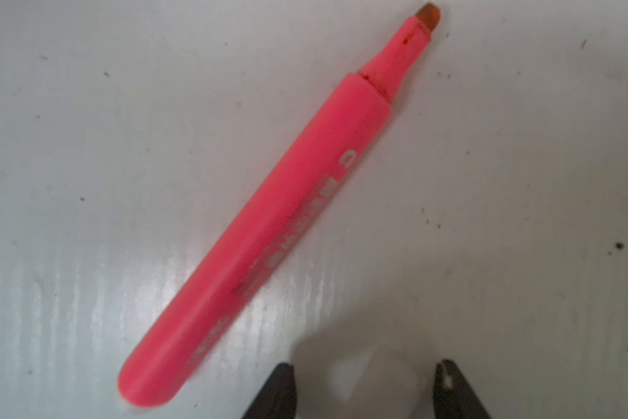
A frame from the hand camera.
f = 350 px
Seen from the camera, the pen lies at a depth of 8.4 cm.
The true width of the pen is 1.5 cm.
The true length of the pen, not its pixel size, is 11.8 cm.
